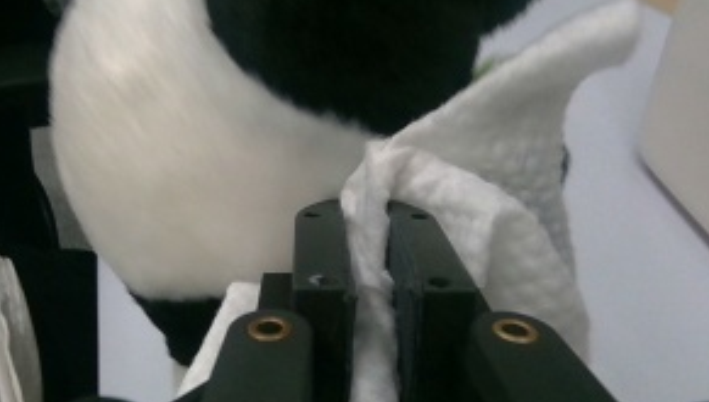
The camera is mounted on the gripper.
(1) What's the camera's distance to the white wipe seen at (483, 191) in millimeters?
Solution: I'd say 101 mm.
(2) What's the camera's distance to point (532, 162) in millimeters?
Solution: I'd say 113 mm.
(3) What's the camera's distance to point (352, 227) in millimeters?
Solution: I'd say 99 mm.
